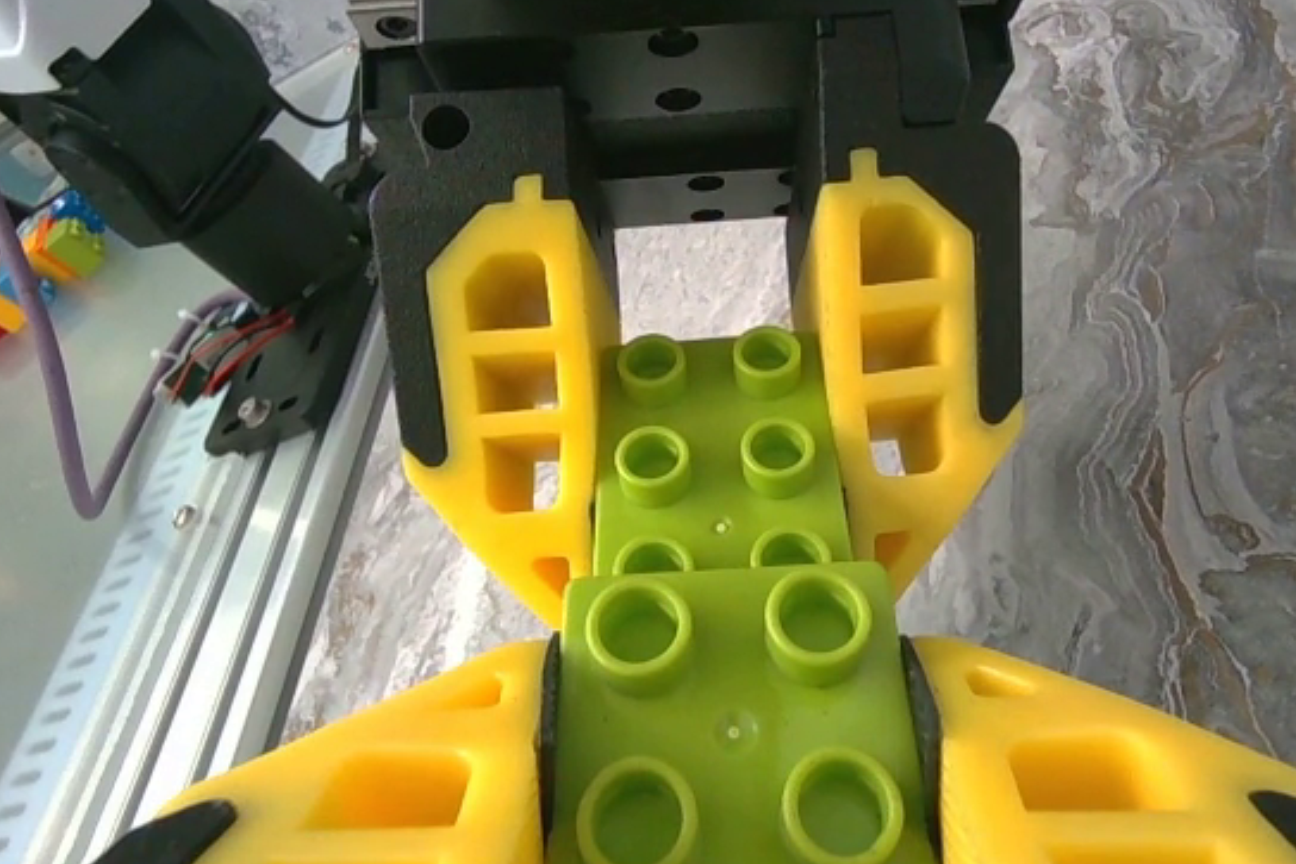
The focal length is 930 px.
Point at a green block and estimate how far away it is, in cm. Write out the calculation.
Position in the image: (737, 765)
Opposite edges: (558, 737), (913, 737)
Size in pixels = 913 − 558 = 355 px
Physical size ≈ 2.9 cm
Distance = focal length × physical size ÷ size in pixels = 930 × 2.9 ÷ 355 = 7.6 cm
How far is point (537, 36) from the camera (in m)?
0.120
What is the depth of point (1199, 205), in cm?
23.3
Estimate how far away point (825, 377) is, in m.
0.125
